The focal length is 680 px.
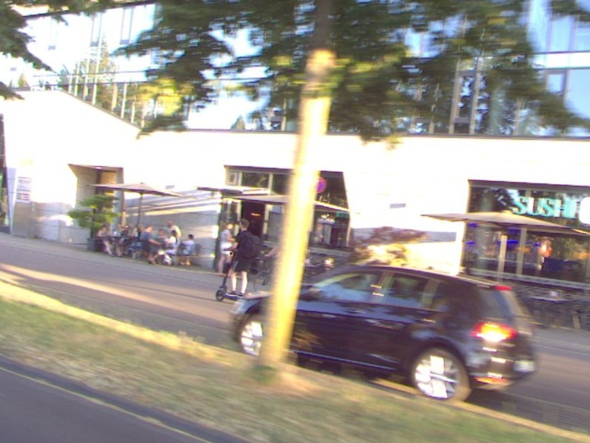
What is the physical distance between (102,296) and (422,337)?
9.58 m

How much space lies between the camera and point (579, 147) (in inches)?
695

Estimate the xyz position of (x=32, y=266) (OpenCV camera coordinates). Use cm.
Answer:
(-727, 126, 2006)

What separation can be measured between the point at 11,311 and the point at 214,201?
16.0m

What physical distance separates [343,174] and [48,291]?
10.4m

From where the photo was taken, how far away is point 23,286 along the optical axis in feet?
50.4

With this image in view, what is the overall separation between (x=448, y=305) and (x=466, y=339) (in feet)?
1.50

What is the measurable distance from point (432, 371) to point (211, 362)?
8.44 ft

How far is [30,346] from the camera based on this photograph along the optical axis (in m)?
7.50

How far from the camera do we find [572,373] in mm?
10934

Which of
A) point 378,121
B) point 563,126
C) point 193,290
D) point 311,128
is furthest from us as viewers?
point 193,290

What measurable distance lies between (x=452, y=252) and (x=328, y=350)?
39.9 ft

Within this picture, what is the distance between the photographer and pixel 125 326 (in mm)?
11143

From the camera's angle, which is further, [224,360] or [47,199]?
[47,199]

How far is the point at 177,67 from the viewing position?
789 centimetres

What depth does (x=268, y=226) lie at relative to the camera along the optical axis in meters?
24.6

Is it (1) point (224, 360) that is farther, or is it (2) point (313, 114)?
(1) point (224, 360)

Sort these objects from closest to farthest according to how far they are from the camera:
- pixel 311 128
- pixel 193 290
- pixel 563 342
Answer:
pixel 311 128 < pixel 563 342 < pixel 193 290

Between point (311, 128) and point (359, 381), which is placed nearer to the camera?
point (311, 128)

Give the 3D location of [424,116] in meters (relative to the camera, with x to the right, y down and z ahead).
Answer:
(1.45, -1.12, 7.55)

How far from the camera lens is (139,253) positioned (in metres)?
27.1

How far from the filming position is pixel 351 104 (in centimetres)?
846

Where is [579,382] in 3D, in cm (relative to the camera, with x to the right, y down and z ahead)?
(443, 240, 1010)
